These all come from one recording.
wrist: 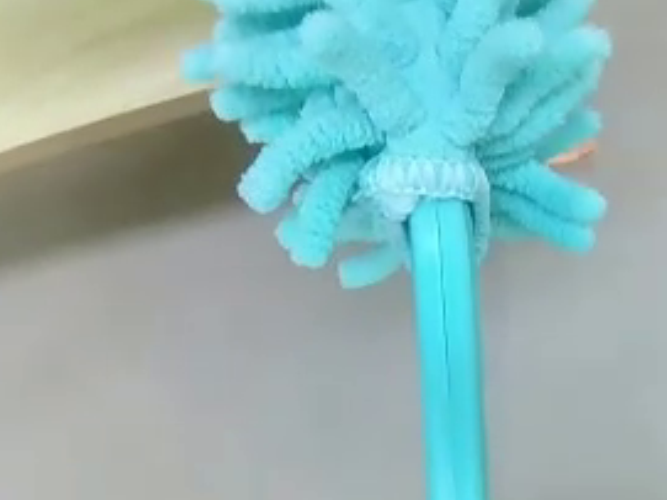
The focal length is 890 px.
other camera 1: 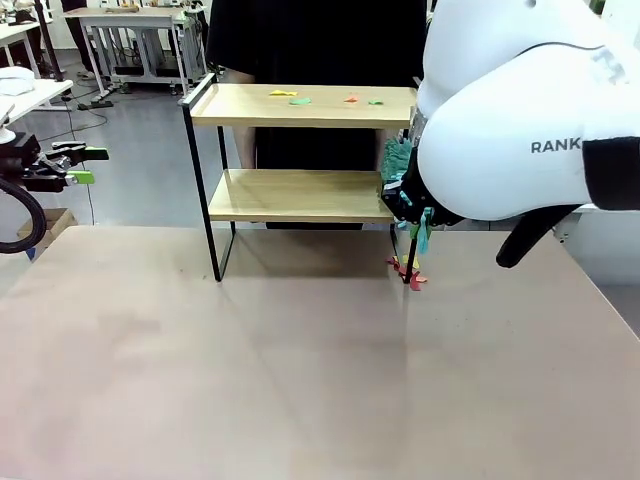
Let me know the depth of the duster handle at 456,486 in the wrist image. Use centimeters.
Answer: 12.7cm.
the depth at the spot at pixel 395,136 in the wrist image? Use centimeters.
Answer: 13.9cm from the camera.
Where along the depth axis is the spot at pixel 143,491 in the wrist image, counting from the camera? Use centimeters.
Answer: Around 39.0cm.
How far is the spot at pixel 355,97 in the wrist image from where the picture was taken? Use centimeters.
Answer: Approximately 14.3cm.
